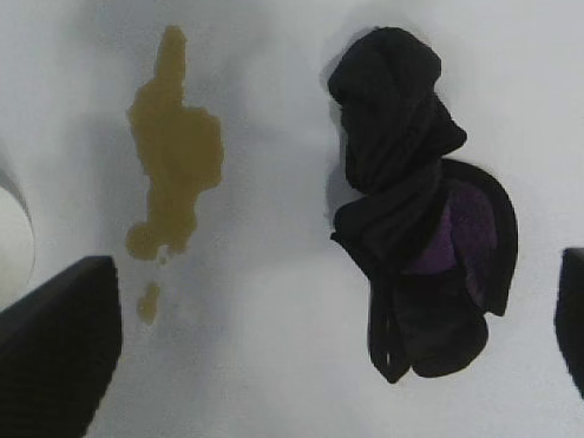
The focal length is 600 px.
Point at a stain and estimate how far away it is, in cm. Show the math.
Position in the image: (177, 137)
Edges: (174, 253), (176, 28)
Apparent size = √((176 − 174)² + (253 − 28)²) = 225 px
Physical size ≈ 10.9 cm
Distance = focal length × physical size ÷ apparent size = 600 × 10.9 ÷ 225 = 29.1 cm
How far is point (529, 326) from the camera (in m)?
0.250
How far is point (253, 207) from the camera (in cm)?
28.0
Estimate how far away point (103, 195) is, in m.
0.298
